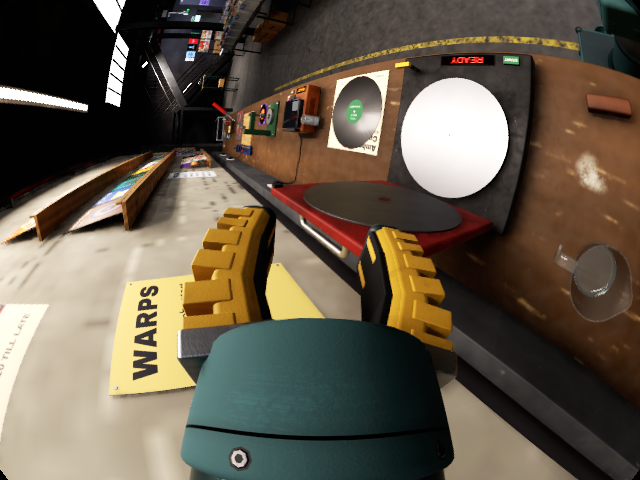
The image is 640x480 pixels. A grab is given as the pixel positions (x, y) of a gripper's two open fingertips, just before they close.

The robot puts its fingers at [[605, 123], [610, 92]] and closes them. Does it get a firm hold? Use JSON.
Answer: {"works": true}

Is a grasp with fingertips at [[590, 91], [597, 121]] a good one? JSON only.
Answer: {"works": true}

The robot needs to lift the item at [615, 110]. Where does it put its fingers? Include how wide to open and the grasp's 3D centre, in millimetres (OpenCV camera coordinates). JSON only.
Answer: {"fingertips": [[604, 91], [610, 125]], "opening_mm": 72, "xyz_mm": [554, -254, 146]}

